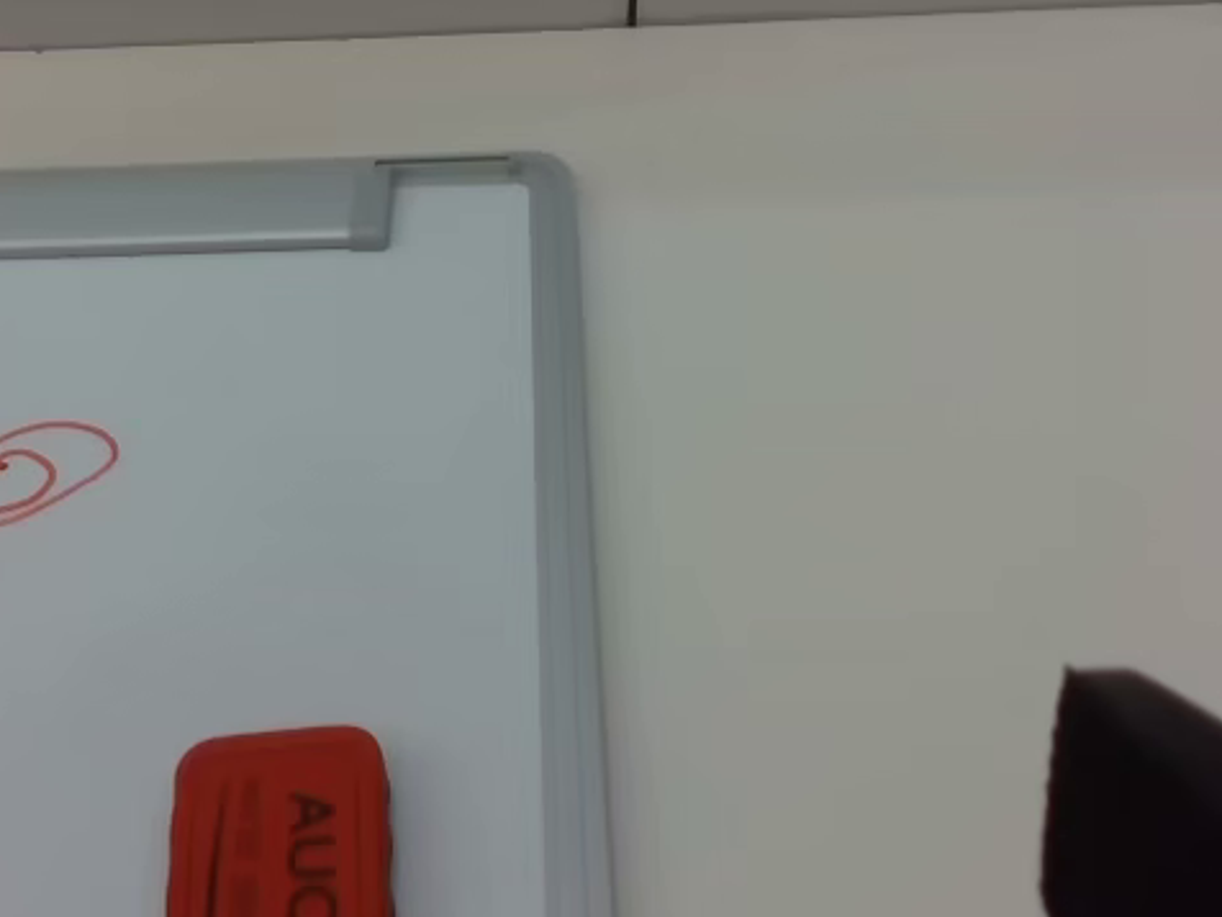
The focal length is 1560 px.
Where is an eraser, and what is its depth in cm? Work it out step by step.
Position in the image: (283, 856)
Edge pixels: (170, 851), (391, 851)
Span in pixels = 391 - 170 = 221 px
True span ≈ 5.6 cm
Depth = focal length × true span / span in pixels = 1560 × 5.6 / 221 = 39.5 cm
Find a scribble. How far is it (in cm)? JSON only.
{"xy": [6, 517], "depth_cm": 50.4}
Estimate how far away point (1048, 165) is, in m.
0.593
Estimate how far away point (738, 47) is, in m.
0.653
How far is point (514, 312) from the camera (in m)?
0.549
